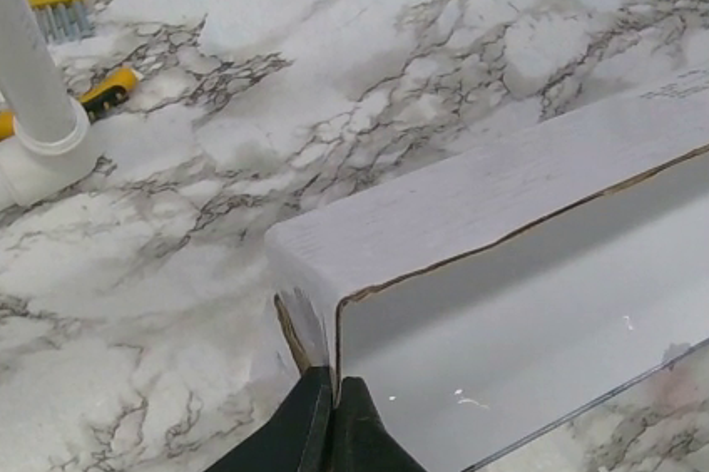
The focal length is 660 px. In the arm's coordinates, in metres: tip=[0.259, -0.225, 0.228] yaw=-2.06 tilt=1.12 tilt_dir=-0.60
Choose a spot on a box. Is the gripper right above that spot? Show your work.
Box: at (510, 282)
Going straight down, the gripper lands at: (260, 435)
Error right in the picture ≈ 0.046 m
Error up in the picture ≈ 0.030 m
Picture right, in the arm's axes = (cos(yaw), sin(yaw)) = (cos(-2.06), sin(-2.06)) = (-0.470, -0.883)
Picture up, in the arm's axes = (-sin(yaw), cos(yaw)) = (0.883, -0.470)
Move = error right × picture right + error up × picture up = 0.046 × (-0.470, -0.883) + 0.030 × (0.883, -0.470) = (0.005, -0.055) m
New position = tip + move = (0.259, -0.225) + (0.005, -0.055) = (0.264, -0.280) m
Distance to move = √(0.005² + (-0.055)²) = 0.055 m
Lined up (within 0.02 m)? 0.055 ≥ 0.02, so no
